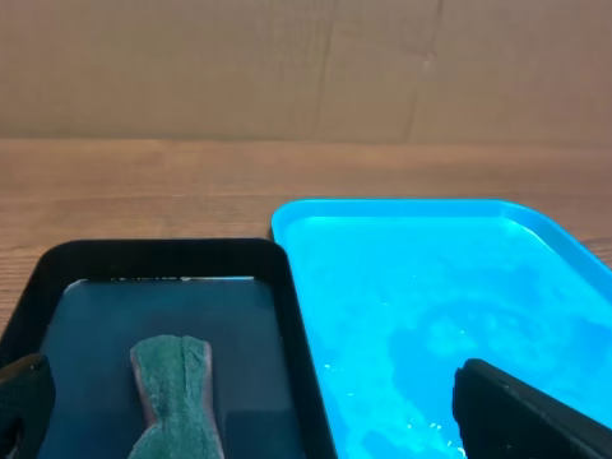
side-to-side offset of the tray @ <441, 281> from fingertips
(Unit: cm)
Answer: Right 16.6 cm
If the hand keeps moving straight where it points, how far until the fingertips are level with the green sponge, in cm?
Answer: 12.1 cm
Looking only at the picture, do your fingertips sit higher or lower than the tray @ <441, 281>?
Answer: Lower
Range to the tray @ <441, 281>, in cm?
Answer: 36.7 cm
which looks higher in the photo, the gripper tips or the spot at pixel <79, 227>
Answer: The spot at pixel <79, 227>
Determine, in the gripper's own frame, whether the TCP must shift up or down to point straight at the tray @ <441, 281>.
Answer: Down
